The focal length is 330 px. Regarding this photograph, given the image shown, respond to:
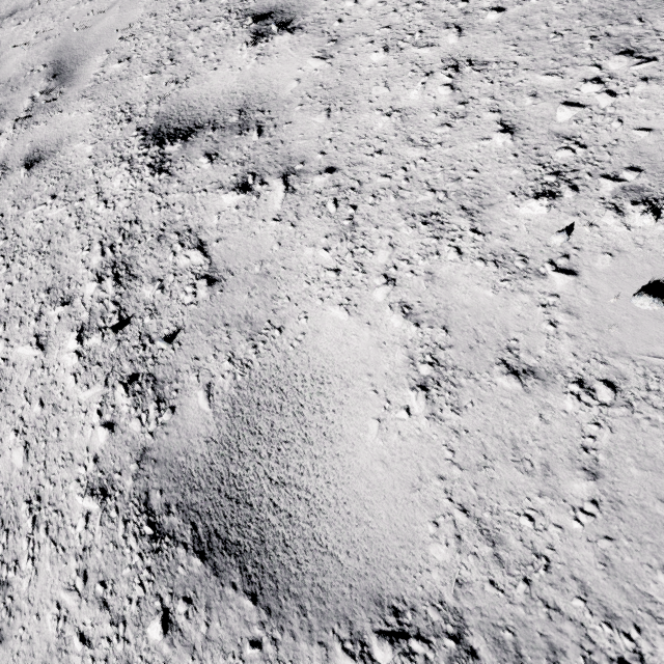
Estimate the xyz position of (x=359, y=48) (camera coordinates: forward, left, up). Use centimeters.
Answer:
(180, -15, 154)

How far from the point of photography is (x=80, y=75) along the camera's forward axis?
9.75ft

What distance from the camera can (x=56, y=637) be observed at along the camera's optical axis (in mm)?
1138

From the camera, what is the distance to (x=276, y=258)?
1.42 m

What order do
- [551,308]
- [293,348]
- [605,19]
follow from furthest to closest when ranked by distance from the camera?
[605,19], [293,348], [551,308]

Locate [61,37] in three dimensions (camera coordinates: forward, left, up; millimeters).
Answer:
(3609, 2938, 3198)

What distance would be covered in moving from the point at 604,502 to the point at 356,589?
0.68m

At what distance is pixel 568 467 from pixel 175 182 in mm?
2132

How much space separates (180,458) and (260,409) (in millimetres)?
362

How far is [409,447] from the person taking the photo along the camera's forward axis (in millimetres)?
1006

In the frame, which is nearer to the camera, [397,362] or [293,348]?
[397,362]

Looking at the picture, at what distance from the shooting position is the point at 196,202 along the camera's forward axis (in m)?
1.72

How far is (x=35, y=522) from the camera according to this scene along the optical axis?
133 centimetres

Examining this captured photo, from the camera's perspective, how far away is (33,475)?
1418mm

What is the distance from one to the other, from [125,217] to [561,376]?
7.16 ft

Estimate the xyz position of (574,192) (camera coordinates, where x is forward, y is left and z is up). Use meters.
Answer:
(1.12, -0.82, 0.47)

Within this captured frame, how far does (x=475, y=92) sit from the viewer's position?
141cm

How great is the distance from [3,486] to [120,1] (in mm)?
4660

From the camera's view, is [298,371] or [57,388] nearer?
[298,371]

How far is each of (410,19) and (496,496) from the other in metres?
2.28

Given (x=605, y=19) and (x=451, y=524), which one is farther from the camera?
(x=605, y=19)

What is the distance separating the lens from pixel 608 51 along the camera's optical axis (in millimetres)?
1279

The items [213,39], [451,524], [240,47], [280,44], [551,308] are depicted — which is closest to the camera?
[451,524]
